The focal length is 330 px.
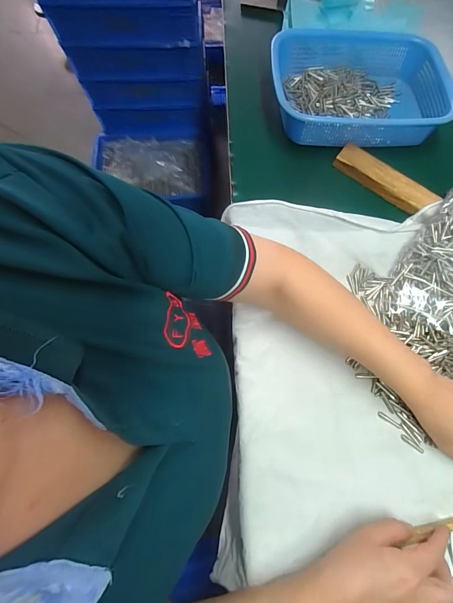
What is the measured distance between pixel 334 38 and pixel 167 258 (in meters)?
0.53

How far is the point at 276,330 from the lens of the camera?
41.1 cm

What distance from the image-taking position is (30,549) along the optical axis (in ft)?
0.60

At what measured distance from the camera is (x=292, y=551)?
0.34 metres

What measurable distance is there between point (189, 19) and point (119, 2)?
17.8 centimetres

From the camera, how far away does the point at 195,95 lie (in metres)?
1.11

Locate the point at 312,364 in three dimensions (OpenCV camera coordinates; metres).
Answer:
(0.111, 0.076, 0.394)

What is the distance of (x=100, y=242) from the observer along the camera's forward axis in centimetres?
21.3

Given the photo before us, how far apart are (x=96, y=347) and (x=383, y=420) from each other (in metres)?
0.33

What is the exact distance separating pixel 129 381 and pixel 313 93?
0.56 m

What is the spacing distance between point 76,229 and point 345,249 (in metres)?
0.36

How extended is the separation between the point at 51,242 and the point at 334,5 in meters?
0.74

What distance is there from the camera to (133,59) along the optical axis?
1.00m

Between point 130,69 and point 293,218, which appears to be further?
point 130,69

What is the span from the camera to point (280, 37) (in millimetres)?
509

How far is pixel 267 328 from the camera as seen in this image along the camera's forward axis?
1.360 ft

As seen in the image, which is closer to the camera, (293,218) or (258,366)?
(258,366)

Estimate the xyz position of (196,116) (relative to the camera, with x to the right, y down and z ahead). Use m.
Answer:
(-0.093, -0.678, 1.176)

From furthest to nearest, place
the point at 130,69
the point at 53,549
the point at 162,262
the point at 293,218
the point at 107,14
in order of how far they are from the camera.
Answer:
the point at 130,69, the point at 107,14, the point at 293,218, the point at 162,262, the point at 53,549

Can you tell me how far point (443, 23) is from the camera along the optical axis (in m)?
0.60

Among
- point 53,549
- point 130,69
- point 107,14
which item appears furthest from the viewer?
point 130,69

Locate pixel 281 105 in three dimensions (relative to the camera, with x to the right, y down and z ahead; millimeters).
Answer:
(86, -290, 456)

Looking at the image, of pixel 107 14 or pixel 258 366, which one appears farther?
pixel 107 14
